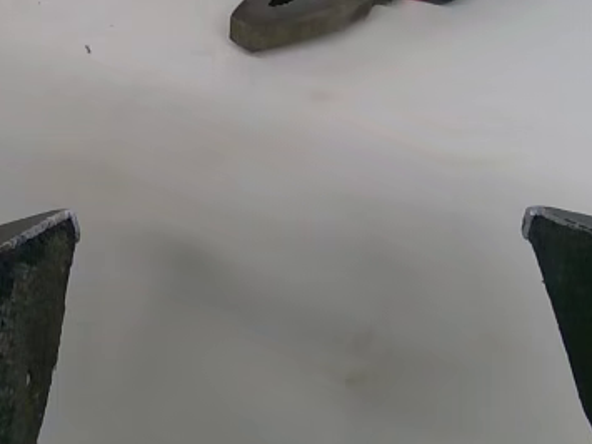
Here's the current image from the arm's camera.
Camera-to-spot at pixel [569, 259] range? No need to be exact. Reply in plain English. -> Its depth is about 92 millimeters.
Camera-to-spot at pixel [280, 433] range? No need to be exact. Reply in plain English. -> Its depth is about 120 millimeters.
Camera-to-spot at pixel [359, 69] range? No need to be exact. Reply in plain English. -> Its depth is about 179 millimeters.
